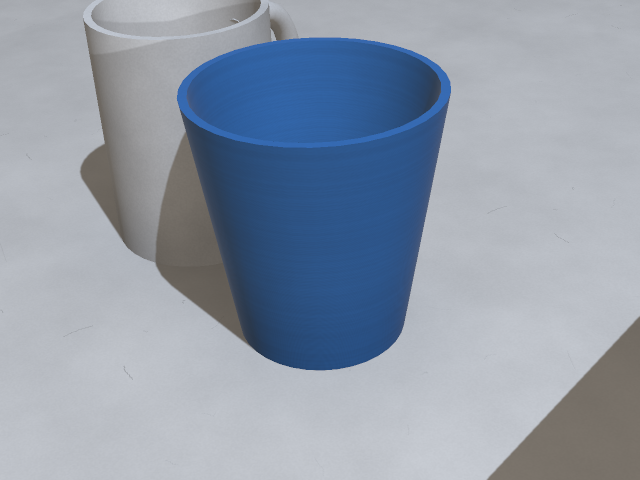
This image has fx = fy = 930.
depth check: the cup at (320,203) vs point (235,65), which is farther Point (235,65).
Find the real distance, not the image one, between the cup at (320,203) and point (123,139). Around 0.113 m.
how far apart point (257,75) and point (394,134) Around 0.082 m.
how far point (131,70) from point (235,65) Around 0.040 m.
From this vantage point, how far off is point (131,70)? Around 0.332 m.
